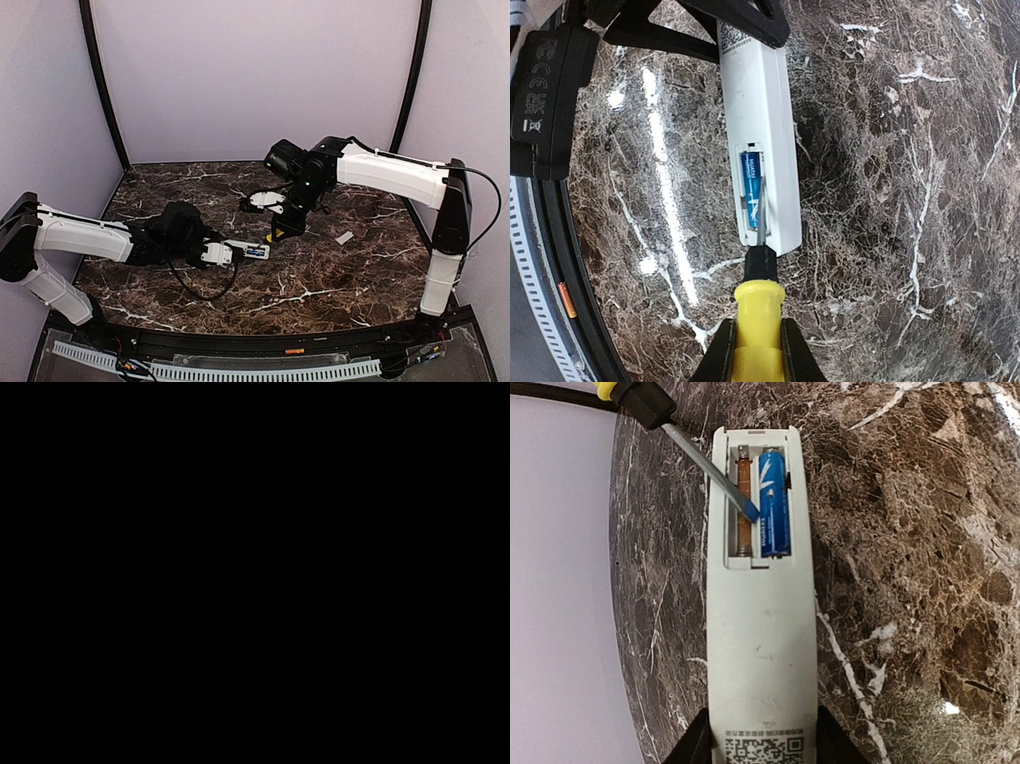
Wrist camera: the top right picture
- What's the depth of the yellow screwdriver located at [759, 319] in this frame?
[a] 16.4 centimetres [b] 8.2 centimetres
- [b] 8.2 centimetres
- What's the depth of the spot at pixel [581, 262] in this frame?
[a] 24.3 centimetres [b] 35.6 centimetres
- [a] 24.3 centimetres
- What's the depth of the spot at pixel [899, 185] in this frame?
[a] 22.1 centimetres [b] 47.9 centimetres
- [a] 22.1 centimetres
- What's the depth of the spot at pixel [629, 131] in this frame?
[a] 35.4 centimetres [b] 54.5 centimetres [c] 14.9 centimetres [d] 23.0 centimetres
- [d] 23.0 centimetres
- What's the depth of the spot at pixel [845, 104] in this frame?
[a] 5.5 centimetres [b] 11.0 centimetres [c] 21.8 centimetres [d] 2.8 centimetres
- [c] 21.8 centimetres
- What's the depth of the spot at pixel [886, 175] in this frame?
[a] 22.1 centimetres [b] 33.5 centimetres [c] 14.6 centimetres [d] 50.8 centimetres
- [a] 22.1 centimetres
